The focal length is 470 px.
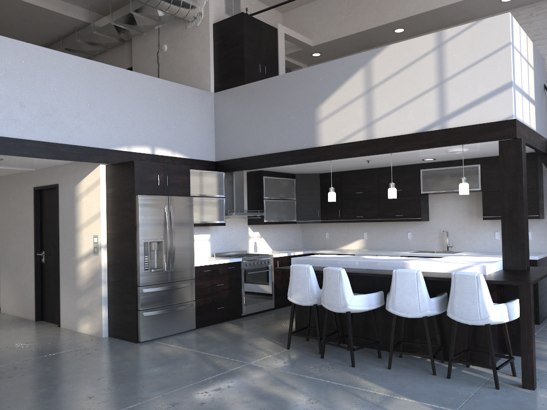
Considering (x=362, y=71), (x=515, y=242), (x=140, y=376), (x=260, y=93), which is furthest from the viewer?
(x=260, y=93)

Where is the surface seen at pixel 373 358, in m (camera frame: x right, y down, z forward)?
(1.02, 1.48, 4.81)

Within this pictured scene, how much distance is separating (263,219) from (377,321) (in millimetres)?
3238

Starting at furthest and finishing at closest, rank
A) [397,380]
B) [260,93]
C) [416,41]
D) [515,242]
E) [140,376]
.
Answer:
[260,93] > [416,41] > [515,242] > [140,376] > [397,380]

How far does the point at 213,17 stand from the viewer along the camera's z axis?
7684 millimetres

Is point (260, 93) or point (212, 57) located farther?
point (212, 57)

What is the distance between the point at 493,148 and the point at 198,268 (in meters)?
4.12

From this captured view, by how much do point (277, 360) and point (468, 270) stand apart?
6.81ft

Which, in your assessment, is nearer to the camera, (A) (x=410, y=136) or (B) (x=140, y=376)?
(B) (x=140, y=376)

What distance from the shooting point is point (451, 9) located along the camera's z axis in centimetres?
726

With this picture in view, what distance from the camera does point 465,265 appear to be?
14.9 ft

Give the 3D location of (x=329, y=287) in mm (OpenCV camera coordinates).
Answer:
(557, 750, 4725)

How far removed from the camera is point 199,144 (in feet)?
24.0

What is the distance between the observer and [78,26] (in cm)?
893

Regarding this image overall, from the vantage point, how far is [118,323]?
231 inches

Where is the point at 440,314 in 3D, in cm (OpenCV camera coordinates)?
(166, 101, 469)

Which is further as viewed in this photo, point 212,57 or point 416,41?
point 212,57

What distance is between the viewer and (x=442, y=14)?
7.44 metres

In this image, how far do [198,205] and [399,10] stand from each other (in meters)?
4.47

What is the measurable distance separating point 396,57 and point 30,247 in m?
5.92

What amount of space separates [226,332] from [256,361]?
134 centimetres

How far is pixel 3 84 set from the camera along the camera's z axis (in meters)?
5.14

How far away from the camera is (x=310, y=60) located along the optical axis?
9397mm
